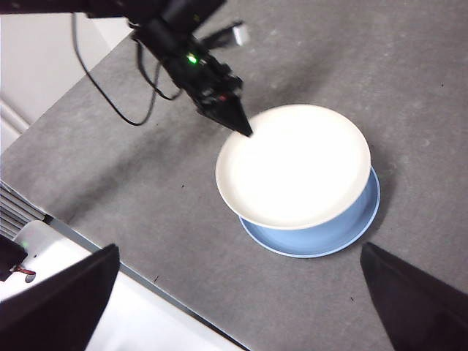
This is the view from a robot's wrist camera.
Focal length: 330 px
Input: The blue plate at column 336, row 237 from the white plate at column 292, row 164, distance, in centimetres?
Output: About 11.2cm.
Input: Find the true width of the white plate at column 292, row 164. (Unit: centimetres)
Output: About 19.5cm.
